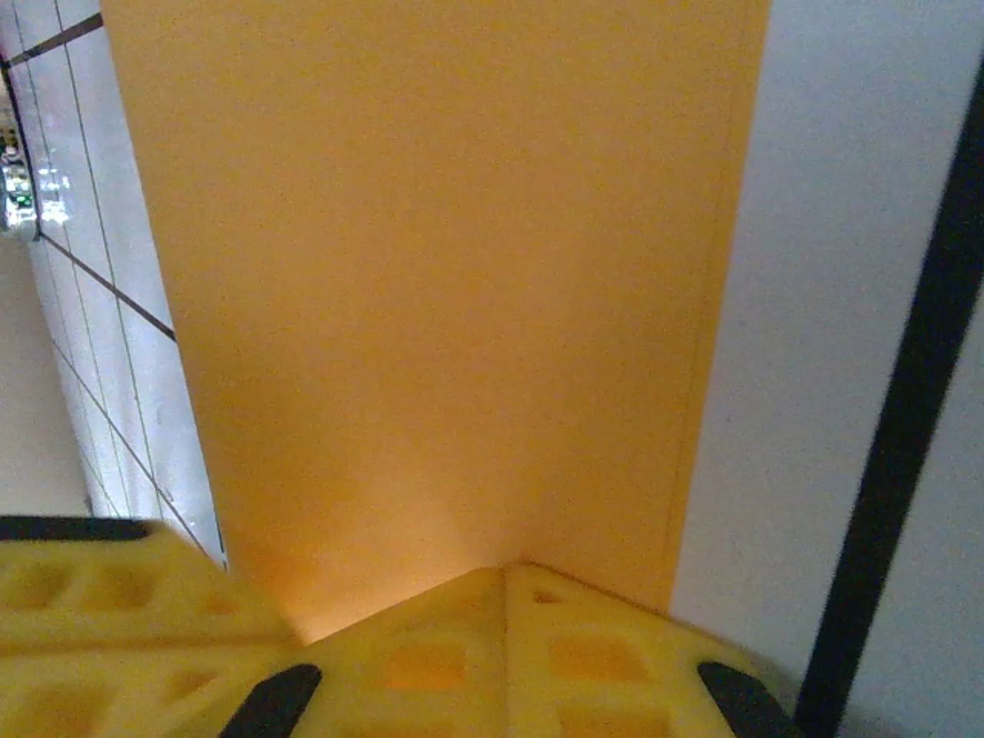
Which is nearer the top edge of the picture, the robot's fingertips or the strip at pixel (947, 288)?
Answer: the strip at pixel (947, 288)
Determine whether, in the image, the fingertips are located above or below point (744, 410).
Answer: below
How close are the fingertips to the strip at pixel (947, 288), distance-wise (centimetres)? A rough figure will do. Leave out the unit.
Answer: 7
